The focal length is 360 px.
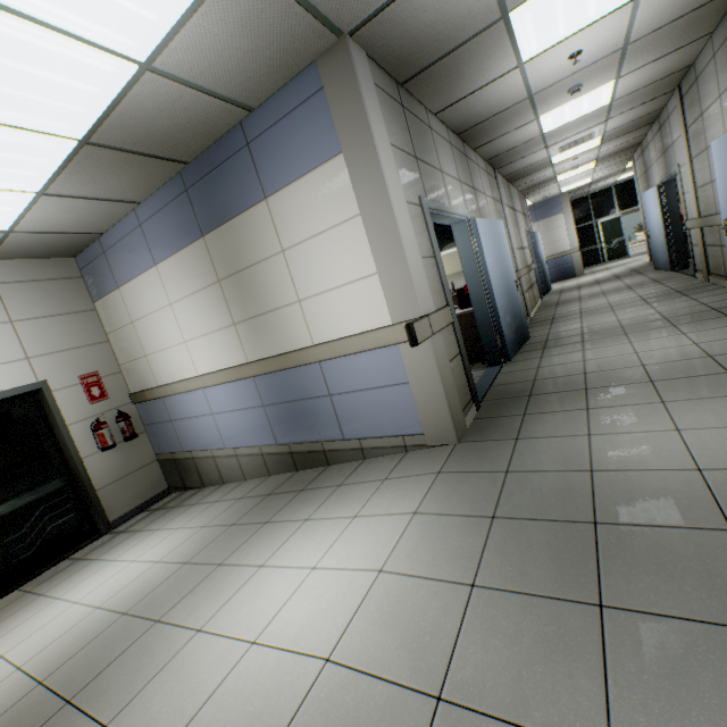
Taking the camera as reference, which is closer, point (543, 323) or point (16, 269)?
point (16, 269)

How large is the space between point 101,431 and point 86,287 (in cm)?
216

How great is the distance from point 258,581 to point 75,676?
1132 mm

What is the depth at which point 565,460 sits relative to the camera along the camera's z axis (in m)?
2.42

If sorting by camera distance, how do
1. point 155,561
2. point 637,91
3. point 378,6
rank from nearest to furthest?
point 378,6 < point 155,561 < point 637,91

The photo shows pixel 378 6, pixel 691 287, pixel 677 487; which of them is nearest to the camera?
pixel 677 487

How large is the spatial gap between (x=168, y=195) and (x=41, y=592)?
14.6ft

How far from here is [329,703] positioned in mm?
1352

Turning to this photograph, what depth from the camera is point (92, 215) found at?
423 centimetres

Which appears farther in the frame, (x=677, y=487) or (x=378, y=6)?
(x=378, y=6)

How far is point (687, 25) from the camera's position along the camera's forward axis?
13.4ft

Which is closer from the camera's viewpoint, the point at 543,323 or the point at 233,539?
the point at 233,539

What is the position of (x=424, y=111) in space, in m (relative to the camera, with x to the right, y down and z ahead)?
(0.68, -2.83, 4.09)

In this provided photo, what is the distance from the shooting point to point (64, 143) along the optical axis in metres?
2.91

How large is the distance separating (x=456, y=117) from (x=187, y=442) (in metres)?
5.72

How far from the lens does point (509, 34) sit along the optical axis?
10.8 ft

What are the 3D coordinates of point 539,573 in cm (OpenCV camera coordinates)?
(79, 94, 163)

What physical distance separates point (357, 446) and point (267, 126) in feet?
10.2

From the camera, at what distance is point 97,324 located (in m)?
5.48

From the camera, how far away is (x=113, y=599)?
2955 mm

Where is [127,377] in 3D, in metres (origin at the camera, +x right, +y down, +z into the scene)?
(-3.66, 0.22, 5.64)

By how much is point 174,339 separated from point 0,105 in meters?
2.77

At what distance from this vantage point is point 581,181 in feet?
41.1
